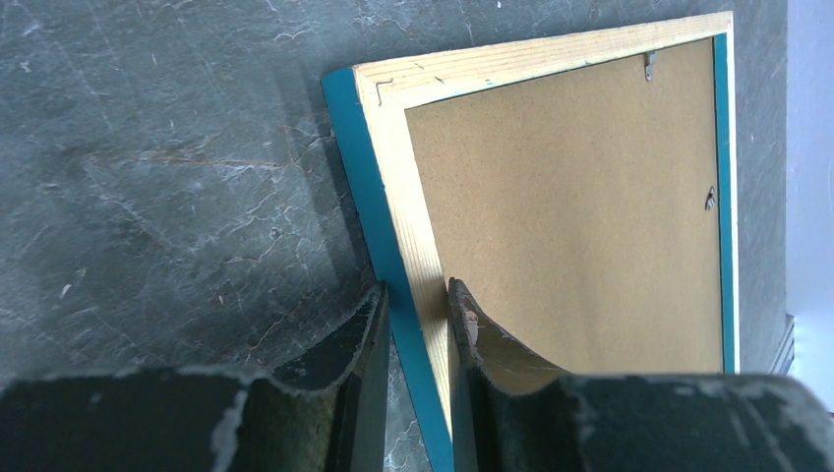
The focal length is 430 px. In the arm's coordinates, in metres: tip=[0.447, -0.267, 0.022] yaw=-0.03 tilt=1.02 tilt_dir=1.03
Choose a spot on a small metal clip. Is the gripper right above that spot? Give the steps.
Small metal clip: pixel (650, 54)
Spot straight below the gripper: (402, 287)
Error right in the picture ≈ 0.169 m
Error up in the picture ≈ 0.120 m
Picture right, in the arm's axes = (cos(yaw), sin(yaw)) = (cos(-0.03), sin(-0.03)) = (1.000, -0.030)
Picture up, in the arm's axes = (-sin(yaw), cos(yaw)) = (0.030, 1.000)
Move = error right × picture right + error up × picture up = 0.169 × (1.000, -0.030) + 0.120 × (0.030, 1.000) = (0.173, 0.115) m
New position = tip + move = (0.447, -0.267) + (0.173, 0.115) = (0.620, -0.152) m
Distance to move = √(0.173² + 0.115²) = 0.208 m
Lined up (within 0.02 m)? 0.208 ≥ 0.02, so no
